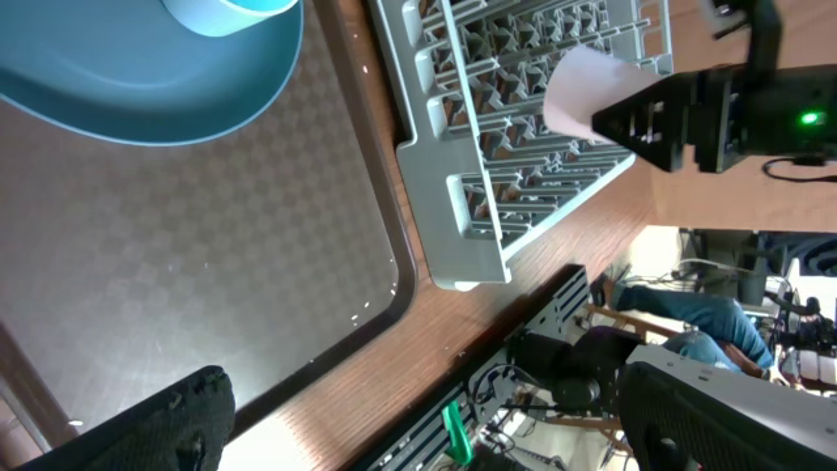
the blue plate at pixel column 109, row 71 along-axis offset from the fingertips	0.211 meters
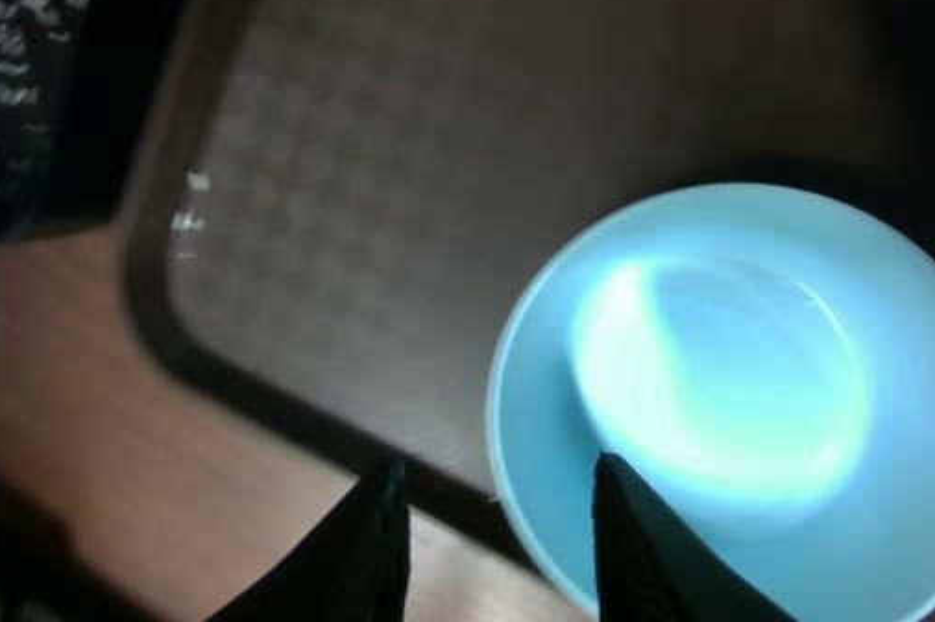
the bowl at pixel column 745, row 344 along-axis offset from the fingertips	0.092 meters
